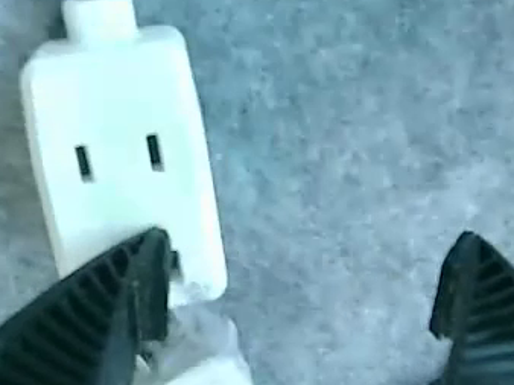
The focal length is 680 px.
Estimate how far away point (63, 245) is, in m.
0.131
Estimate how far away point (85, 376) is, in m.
0.092
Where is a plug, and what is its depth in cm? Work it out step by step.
Position in the image: (117, 145)
Edge pixels: (34, 167), (203, 138)
Apparent size = sqrt((203 - 34)**2 + (167 - 138)**2) = 171 px
True size ~ 3.1 cm
Distance = focal length * true size / apparent size = 680 * 3.1 / 171 = 12.3 cm
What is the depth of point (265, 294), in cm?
14.0
